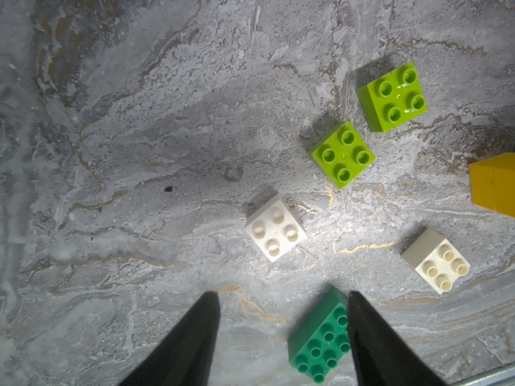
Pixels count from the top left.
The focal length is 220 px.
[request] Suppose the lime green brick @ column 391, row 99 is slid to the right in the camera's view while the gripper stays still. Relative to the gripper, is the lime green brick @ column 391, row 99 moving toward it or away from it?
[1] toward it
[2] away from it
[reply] 2
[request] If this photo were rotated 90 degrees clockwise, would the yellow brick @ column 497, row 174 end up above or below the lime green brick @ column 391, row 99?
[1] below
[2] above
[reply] 1
